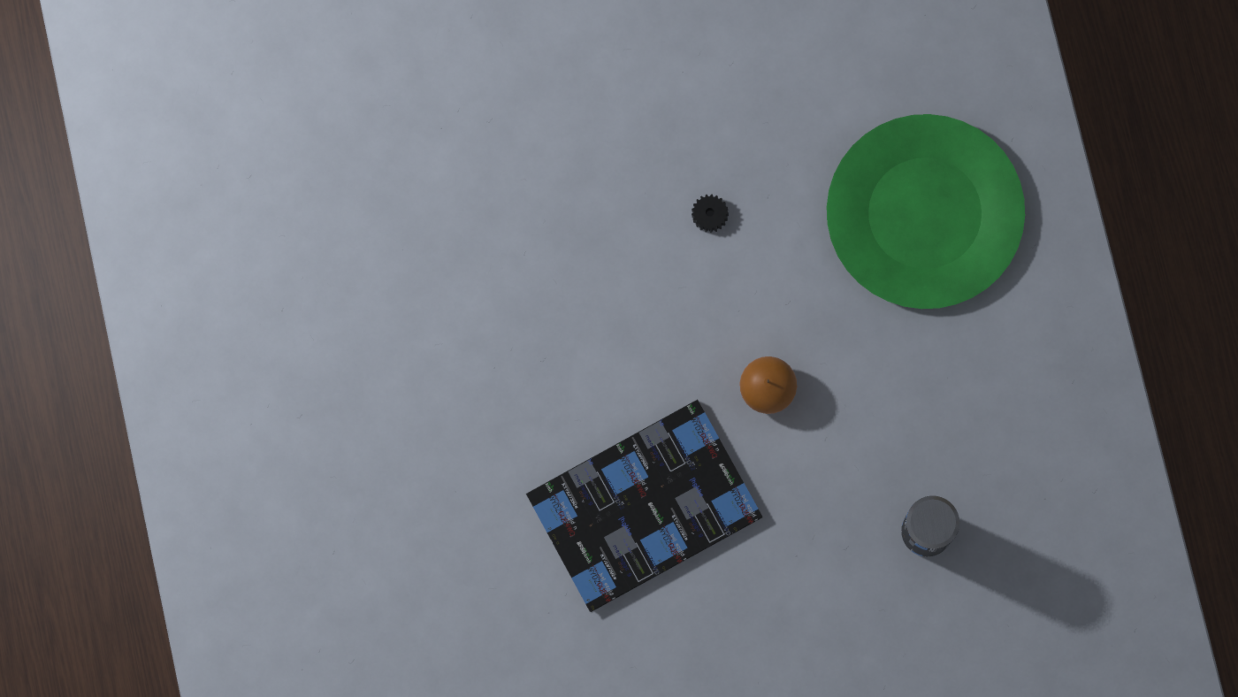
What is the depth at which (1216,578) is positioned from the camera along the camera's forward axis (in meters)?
3.765

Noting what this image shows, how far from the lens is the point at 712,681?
3020mm

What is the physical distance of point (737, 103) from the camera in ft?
10.172

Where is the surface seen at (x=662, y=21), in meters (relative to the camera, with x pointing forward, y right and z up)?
(3.117, 0.047, 0.350)

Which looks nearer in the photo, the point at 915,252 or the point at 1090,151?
the point at 915,252

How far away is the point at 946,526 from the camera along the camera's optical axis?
2.894m

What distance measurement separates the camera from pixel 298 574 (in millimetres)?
3060

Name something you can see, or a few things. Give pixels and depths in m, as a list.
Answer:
- plate (925, 211): 3.069 m
- gear (712, 206): 3.071 m

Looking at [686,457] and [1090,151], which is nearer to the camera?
[686,457]

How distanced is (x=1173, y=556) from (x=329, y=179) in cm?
97.4

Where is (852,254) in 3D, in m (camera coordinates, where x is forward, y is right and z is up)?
(3.058, 0.245, 0.099)

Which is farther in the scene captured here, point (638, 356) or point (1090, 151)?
point (1090, 151)

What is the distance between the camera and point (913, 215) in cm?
306.9

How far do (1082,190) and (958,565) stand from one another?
1.369 feet

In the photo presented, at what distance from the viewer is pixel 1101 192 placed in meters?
3.841

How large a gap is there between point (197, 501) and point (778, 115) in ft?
2.426

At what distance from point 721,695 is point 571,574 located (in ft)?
0.654

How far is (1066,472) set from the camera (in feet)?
9.935
